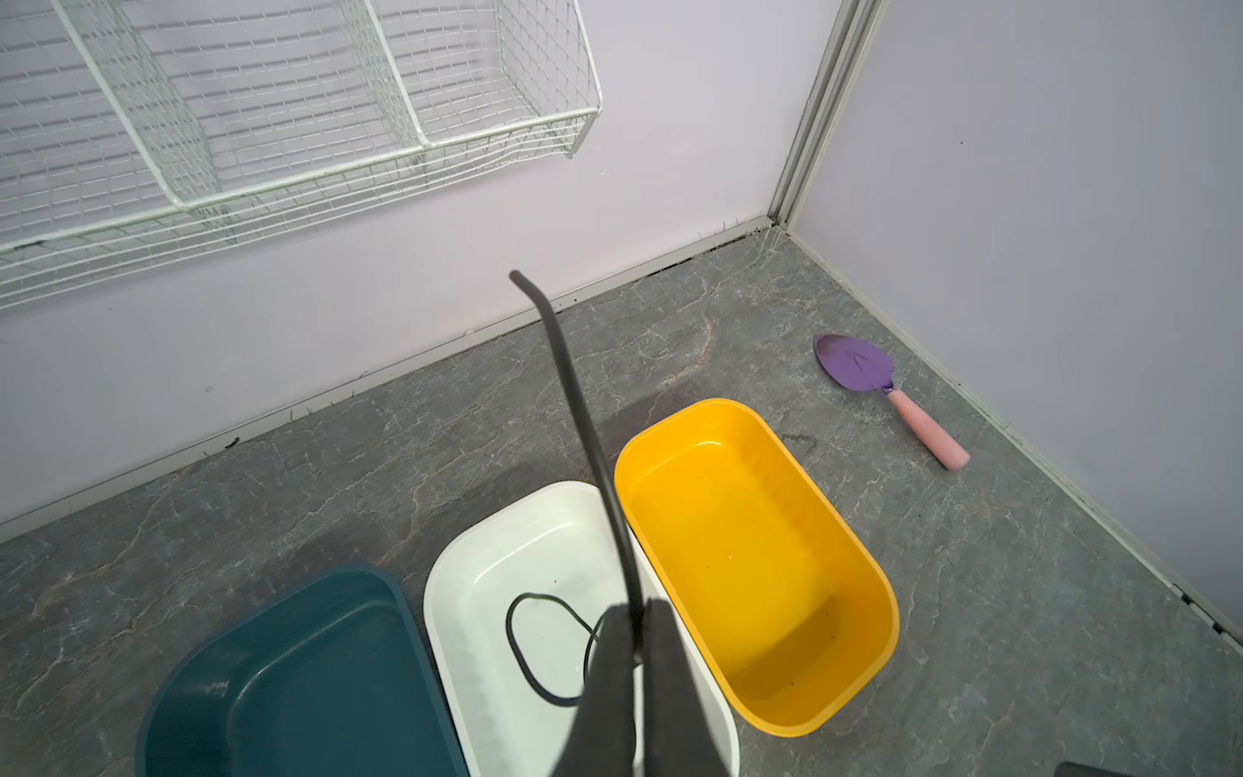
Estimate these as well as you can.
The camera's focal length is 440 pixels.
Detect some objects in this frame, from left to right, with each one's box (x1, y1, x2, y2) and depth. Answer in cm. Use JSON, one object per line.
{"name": "dark teal plastic bin", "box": [136, 566, 467, 777], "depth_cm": 35.0}
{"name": "white plastic bin", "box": [424, 482, 739, 777], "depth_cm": 41.6}
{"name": "yellow plastic bin", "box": [615, 399, 899, 737], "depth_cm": 39.8}
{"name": "purple trowel", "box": [814, 334, 970, 471], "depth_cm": 53.6}

